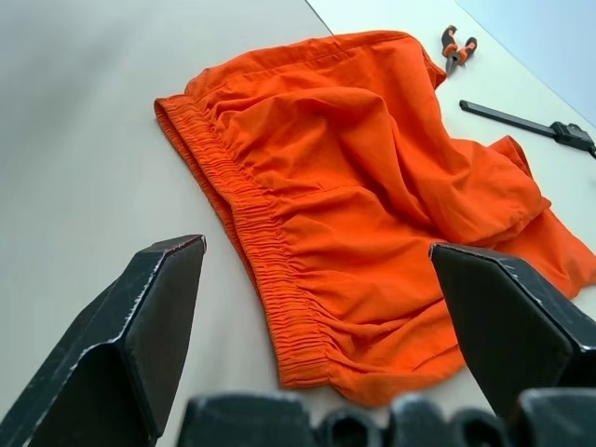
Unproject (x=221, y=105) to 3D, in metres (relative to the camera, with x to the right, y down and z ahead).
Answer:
(-0.055, -0.088, 0.278)

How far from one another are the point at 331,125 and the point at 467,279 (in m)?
0.224

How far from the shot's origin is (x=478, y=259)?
80mm

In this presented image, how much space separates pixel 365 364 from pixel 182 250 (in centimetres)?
15.8

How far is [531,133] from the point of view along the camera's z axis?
0.467 m

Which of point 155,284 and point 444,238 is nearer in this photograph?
point 155,284

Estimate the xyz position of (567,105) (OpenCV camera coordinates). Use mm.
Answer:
(419, -178, 560)

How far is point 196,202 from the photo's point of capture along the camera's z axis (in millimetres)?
260

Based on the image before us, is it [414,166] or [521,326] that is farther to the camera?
[414,166]

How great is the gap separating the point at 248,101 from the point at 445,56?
1.106 feet

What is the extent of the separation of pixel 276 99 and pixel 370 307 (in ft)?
0.535

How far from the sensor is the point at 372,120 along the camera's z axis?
0.936ft

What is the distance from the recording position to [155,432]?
6.5cm

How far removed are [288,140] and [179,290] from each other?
21.4 cm

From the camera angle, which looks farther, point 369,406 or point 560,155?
point 560,155

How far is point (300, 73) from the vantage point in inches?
12.59

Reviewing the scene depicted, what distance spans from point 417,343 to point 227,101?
0.712ft

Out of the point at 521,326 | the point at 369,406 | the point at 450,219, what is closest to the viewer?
the point at 521,326

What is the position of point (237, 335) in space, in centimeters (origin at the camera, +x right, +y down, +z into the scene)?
(-3.3, 6.7, 21.6)

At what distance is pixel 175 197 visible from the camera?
10.05 inches

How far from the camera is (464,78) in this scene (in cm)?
48.7

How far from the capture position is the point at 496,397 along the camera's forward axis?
7.3 cm

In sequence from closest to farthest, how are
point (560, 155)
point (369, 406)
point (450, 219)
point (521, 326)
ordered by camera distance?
point (521, 326) → point (369, 406) → point (450, 219) → point (560, 155)
